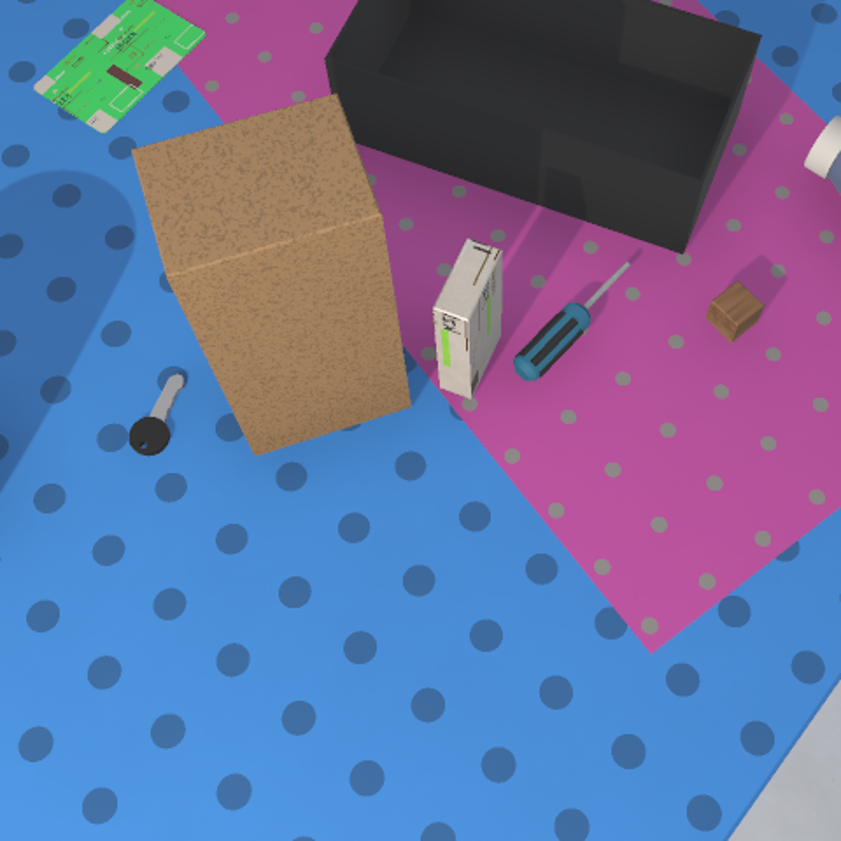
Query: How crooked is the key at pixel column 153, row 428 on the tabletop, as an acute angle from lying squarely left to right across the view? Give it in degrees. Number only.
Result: 60
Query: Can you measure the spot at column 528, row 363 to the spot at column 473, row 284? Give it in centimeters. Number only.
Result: 7.1
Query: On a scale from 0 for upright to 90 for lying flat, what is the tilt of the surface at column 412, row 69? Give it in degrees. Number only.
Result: 90
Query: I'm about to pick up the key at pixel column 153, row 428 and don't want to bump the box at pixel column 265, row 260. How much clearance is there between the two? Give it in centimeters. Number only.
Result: 2.3
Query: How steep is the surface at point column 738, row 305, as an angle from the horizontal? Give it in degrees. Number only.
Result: 0
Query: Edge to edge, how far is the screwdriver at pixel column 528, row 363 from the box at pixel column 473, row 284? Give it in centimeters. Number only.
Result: 1.2
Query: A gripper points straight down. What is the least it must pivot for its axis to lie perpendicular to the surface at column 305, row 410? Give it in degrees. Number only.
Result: 90
